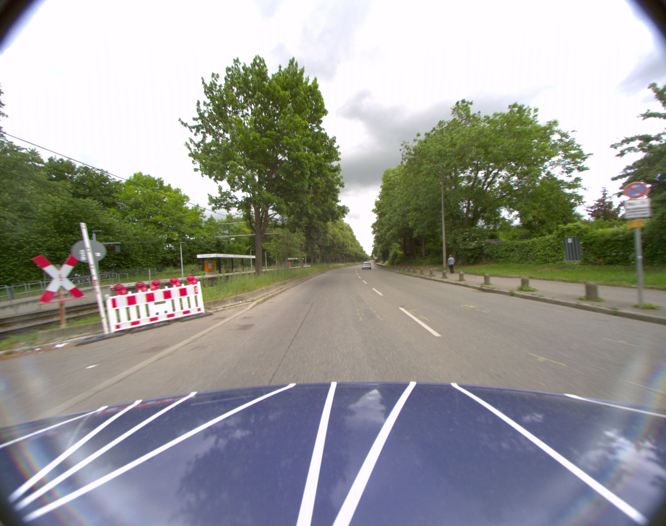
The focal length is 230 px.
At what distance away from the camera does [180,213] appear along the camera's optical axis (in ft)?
123

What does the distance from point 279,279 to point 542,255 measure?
1949cm

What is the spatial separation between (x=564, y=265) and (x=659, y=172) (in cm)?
783

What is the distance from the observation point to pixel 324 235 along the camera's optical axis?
34.8 metres

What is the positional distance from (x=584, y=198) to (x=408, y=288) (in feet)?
62.9

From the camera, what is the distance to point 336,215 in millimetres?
16600

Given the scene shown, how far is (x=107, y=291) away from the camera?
1688 cm

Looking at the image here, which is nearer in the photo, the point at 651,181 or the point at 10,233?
the point at 651,181

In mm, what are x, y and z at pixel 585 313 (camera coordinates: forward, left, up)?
(6488, -6982, -1322)

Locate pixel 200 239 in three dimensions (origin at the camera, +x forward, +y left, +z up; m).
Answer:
(38.52, 22.10, 4.35)

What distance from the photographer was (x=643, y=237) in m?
10.4

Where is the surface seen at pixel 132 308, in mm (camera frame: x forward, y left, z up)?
(6288, 5432, -1145)

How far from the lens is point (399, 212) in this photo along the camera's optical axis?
36337 millimetres

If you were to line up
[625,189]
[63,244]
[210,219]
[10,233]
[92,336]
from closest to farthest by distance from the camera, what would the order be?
[92,336], [625,189], [10,233], [63,244], [210,219]

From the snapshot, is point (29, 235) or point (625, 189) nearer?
point (625, 189)

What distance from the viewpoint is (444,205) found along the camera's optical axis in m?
24.8

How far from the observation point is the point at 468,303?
29.2 ft

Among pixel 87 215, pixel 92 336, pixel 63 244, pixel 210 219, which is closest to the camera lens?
pixel 92 336

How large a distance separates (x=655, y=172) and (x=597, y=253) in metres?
5.41

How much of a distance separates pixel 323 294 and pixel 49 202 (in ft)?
86.3

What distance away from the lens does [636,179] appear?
1101 cm

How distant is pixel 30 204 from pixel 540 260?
40.6m
